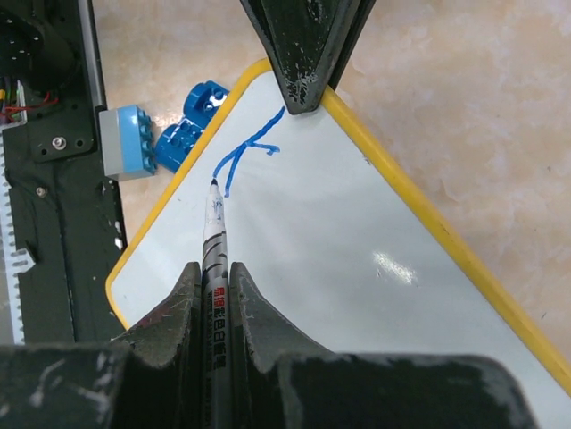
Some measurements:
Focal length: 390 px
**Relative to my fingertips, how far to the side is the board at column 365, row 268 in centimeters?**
right 6.4 centimeters

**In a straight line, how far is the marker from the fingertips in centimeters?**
4.0 centimeters

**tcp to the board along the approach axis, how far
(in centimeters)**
1.2 centimeters

